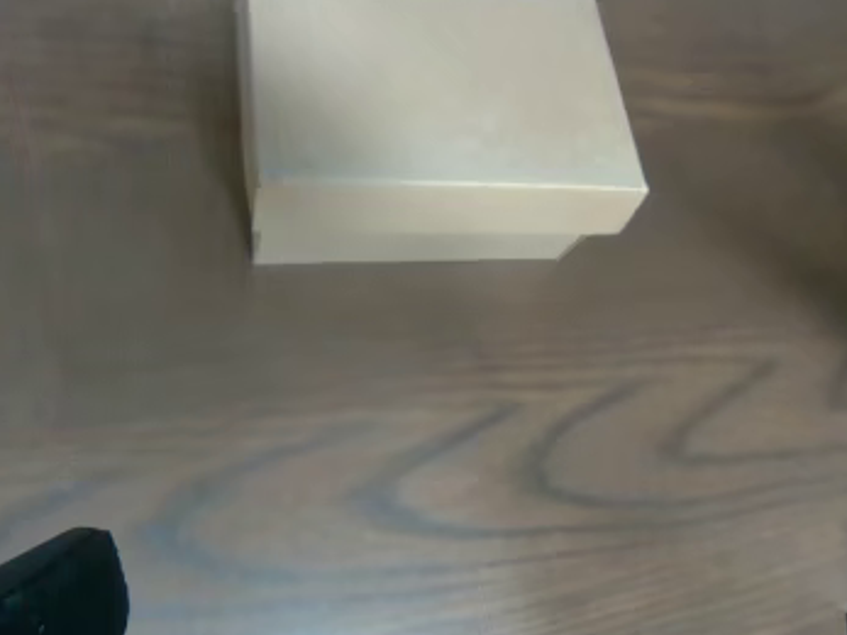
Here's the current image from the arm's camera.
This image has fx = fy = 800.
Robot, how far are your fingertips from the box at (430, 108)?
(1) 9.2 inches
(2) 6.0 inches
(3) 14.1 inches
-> 3
